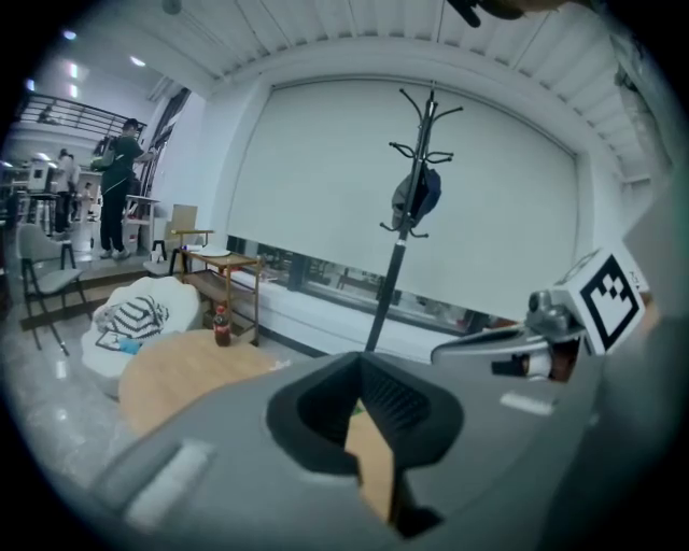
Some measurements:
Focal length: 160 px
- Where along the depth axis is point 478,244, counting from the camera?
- 1.03 m
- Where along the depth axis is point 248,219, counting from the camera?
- 1.38 m
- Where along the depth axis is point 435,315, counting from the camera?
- 1.36 m
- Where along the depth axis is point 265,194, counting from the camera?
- 1.32 m
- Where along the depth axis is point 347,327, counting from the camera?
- 1.10 m
